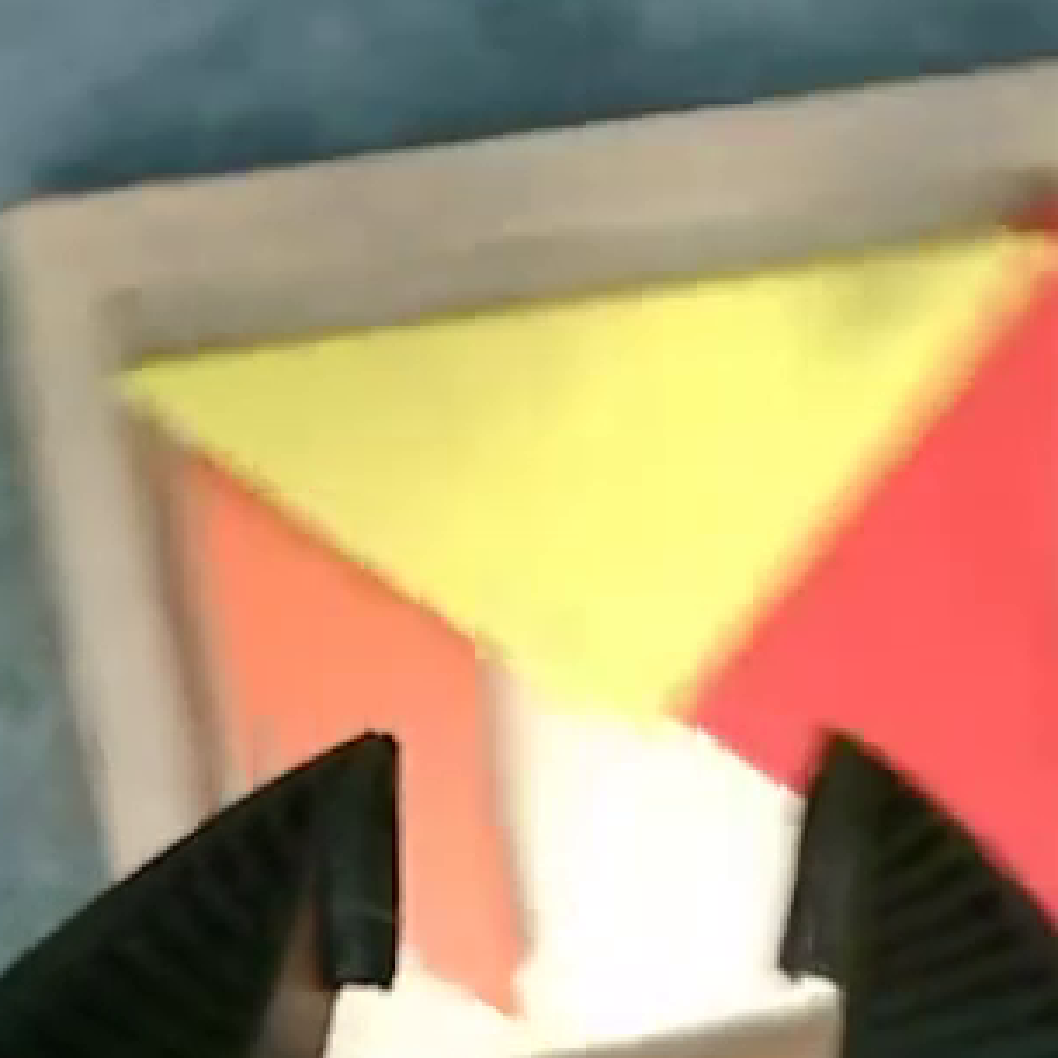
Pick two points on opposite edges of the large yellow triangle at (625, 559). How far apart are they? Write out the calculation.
Physical size ≈ 4.4 cm
Edge pixels: (586, 299), (648, 711)
Size in the image = sqrt((648 - 586)^2 + (711 - 299)^2) = 417 px
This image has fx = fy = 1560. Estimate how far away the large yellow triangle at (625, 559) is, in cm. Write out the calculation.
Depth = focal length * physical size / size in the image = 1560 * 4.4 / 417 = 16.5 cm
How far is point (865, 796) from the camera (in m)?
0.114
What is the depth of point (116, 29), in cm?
15.3
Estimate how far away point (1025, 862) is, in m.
0.176
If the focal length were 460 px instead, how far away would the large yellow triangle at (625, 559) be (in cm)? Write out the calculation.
Depth = focal length * physical size / size in the image = 460 * 4.4 / 417 = 4.9 cm
